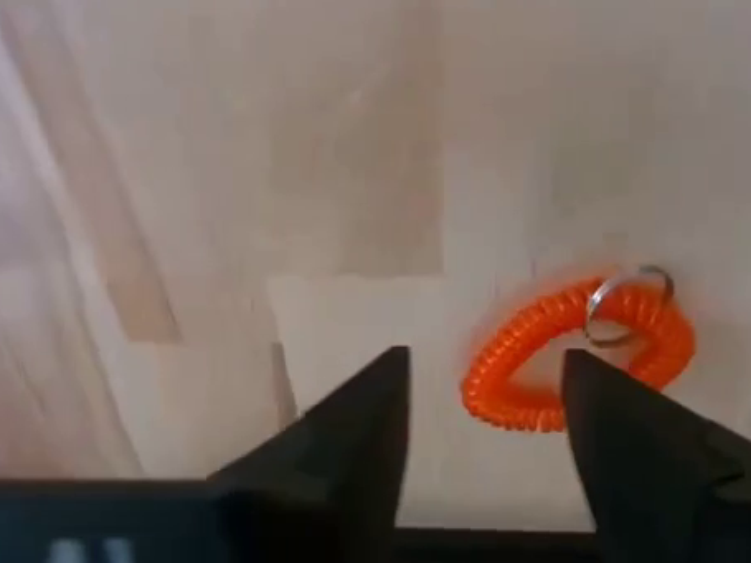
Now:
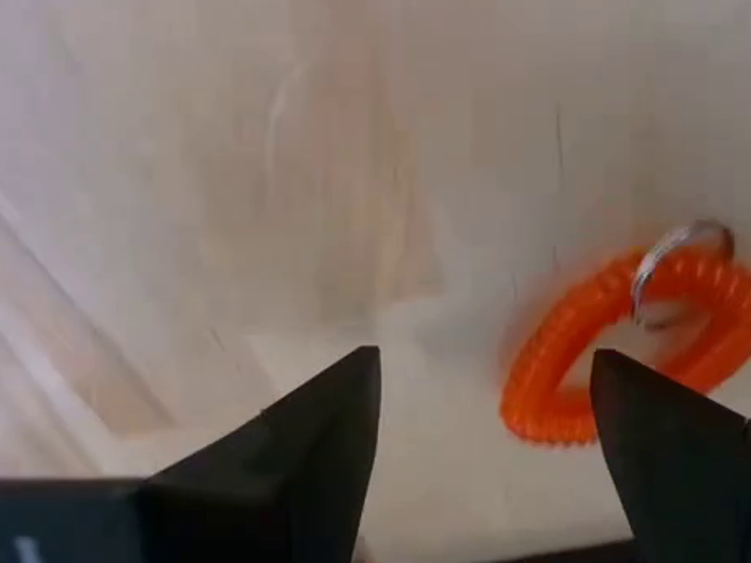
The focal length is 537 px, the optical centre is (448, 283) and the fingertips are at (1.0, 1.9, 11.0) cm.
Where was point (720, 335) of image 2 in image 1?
[648, 359]
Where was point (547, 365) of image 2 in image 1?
[507, 355]
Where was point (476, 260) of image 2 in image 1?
[473, 256]
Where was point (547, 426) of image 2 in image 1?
[494, 407]
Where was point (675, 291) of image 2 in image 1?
[621, 317]
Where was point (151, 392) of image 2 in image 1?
[171, 307]
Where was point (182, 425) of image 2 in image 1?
[187, 343]
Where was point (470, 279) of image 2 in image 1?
[465, 270]
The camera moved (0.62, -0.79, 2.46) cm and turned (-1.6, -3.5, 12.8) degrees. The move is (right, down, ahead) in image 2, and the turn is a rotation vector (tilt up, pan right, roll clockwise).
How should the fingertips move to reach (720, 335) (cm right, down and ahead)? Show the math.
In image 1: (648, 359)
Lens distortion: small
Corrected for the turn = (648, 359) rotated by (1.6, 3.5, -12.8) degrees = (696, 295)
Parallax in y = 295 - 335 = -40 px
Pixels from centre = 295 - 283 = 12 px
Depth = (focal length · move down - pixels from centre · move ahead) / parallax = (537 · (-0.79) - 12 · 2.46) / (-40) = (-424.23 - 29.52) / (-40) = -453.75 / (-40) = 11.3 cm
Right of the camera = (x - centre x) · depth / focal length = (720 - 448) · 11.3 / 537 = 5.7 cm
Down from the camera = (y - centre y) · depth / focal length = (335 - 283) · 11.3 / 537 = 1.1 cm
Offset = (right, down, depth) - fingertips = (5.7, 1.1, 11.3) - (1.0, 1.9, 11.0) = (4.7, -0.8, 0.3) cm
Between the fingers? maybe
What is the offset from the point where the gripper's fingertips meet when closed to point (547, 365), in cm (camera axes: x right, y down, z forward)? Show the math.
In image 1: (507, 355)
Lens distortion: small
Corrected for the turn = (507, 355) rotated by (1.6, 3.5, -12.8) degrees = (553, 322)
Parallax in y = 322 - 365 = -43 px
Pixels from centre = 322 - 283 = 39 px
Depth = (focal length · move down - pixels from centre · move ahead) / parallax = (537 · (-0.79) - 39 · 2.46) / (-43) = (-424.23 - 95.94) / (-43) = -520.17 / (-43) = 12.1 cm
Right of the camera = (x - centre x) · depth / focal length = (547 - 448) · 12.1 / 537 = 2.2 cm
Down from the camera = (y - centre y) · depth / focal length = (365 - 283) · 12.1 / 537 = 1.8 cm
Offset = (right, down, depth) - fingertips = (2.2, 1.8, 12.1) - (1.0, 1.9, 11.0) = (1.2, -0.1, 1.1) cm
Between the fingers? maybe
